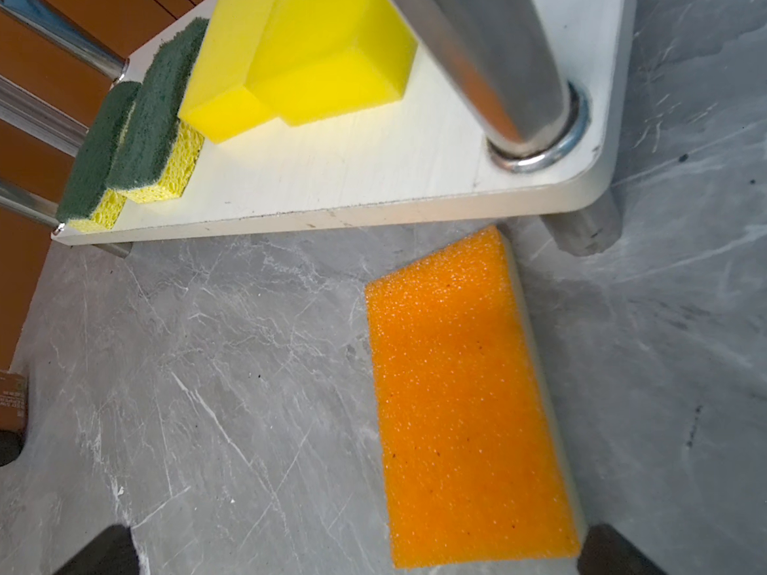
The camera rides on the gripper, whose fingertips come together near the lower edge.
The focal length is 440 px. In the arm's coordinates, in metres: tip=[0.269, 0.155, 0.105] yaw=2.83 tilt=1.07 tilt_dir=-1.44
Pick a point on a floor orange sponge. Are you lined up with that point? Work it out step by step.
Floor orange sponge: at (464, 418)
Spot straight below the gripper: (497, 536)
Gap right in the image ≈ -0.007 m
Gap up in the image ≈ 0.038 m
Image right, in the arm's axes = (cos(yaw), sin(yaw)) = (cos(2.83), sin(2.83)) = (-0.952, 0.307)
Image up, in the arm's axes = (-sin(yaw), cos(yaw)) = (-0.307, -0.952)
Move = gap right × image right + gap up × image up = -0.007 × (-0.952, 0.307) + 0.038 × (-0.307, -0.952) = (-0.005, -0.038) m
Target = tip + move = (0.269, 0.155) + (-0.005, -0.038) = (0.264, 0.117) m
Length of the move = √((-0.005)² + (-0.038)²) = 0.038 m
Lined up (within 0.02 m)? 0.038 ≥ 0.02, so no
